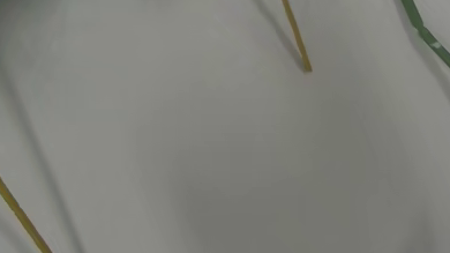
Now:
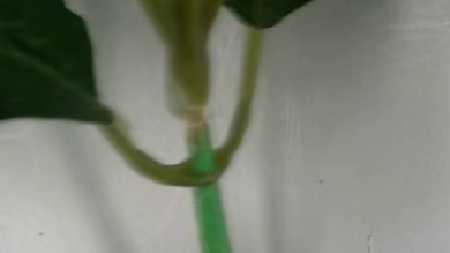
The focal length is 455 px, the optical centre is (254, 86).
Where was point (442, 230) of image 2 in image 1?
[140, 79]
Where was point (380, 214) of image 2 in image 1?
[99, 79]
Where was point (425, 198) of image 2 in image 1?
[121, 63]
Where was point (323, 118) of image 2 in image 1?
[43, 36]
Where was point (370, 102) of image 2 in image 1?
[66, 21]
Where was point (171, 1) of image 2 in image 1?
out of view
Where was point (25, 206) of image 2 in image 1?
out of view
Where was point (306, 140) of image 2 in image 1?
[38, 50]
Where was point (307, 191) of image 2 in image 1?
[51, 77]
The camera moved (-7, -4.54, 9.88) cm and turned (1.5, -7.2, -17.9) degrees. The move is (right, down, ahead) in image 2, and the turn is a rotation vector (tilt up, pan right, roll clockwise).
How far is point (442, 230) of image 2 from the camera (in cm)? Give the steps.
In image 1: (140, 79)
Lens distortion: small
Corrected for the turn = (140, 79) rotated by (-1.5, 7.2, 17.9) degrees = (204, 66)
Shift in x = 204 - 442 = -238 px
Pixels from centre = 204 - 254 = -50 px
Depth = (focal length * move right - pixels from centre * move ahead) / shift = (455 * (-7) - (-50) * 9.88) / (-238) = (-3185 - (-494)) / (-238) = -2691 / (-238) = 11.3 cm
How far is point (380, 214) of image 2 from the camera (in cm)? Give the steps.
In image 1: (99, 79)
Lens distortion: small
Corrected for the turn = (99, 79) rotated by (-1.5, 7.2, 17.9) degrees = (167, 54)
Shift in x = 167 - 380 = -213 px
Pixels from centre = 167 - 254 = -87 px
Depth = (focal length * move right - pixels from centre * move ahead) / shift = (455 * (-7) - (-87) * 9.88) / (-213) = (-3185 - (-859.56)) / (-213) = -2325.44 / (-213) = 10.9 cm
